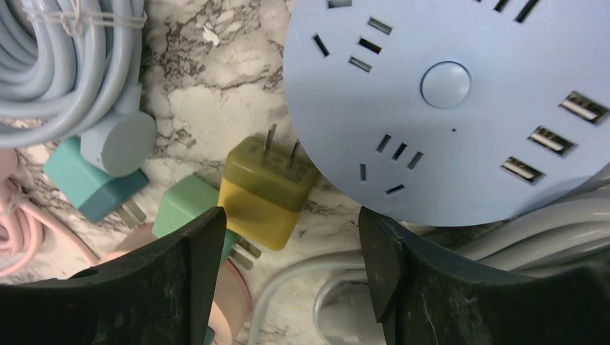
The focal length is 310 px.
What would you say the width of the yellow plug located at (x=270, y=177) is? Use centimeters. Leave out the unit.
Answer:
4.0
